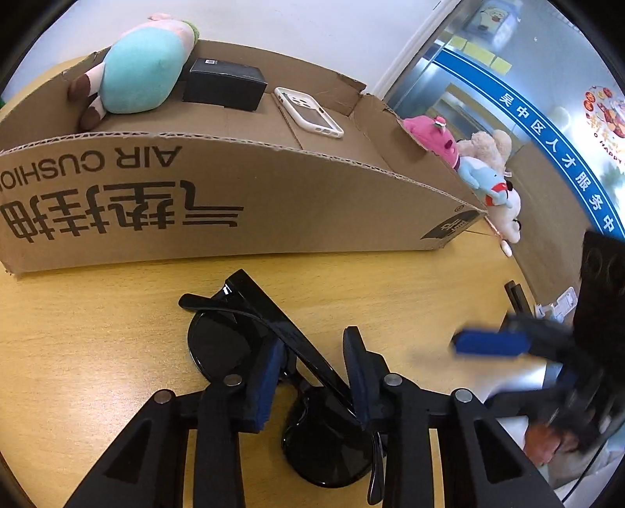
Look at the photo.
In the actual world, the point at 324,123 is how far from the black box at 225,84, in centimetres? 16.0 centimetres
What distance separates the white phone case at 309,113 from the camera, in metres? 0.313 metres
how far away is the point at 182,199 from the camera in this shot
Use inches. 3.4 inches
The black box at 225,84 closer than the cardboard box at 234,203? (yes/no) no
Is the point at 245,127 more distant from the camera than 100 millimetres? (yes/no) yes
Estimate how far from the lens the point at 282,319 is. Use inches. 4.9 inches
